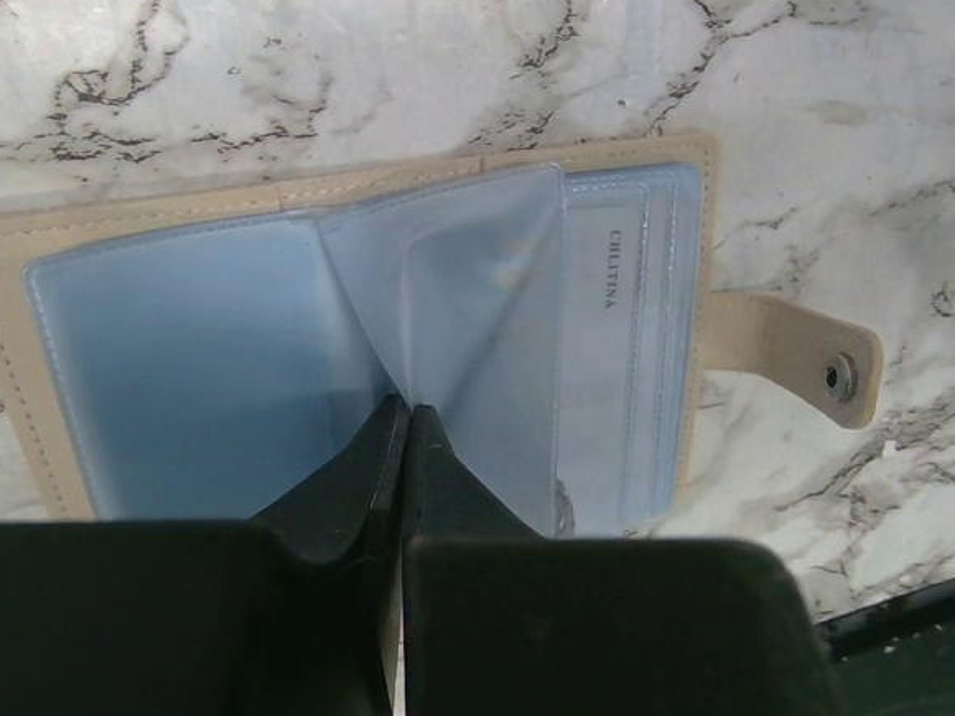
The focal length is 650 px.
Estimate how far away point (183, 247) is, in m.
0.12
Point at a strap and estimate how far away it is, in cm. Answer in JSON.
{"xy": [799, 354], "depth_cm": 14.7}
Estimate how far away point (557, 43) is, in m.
0.13
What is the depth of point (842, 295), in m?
0.18
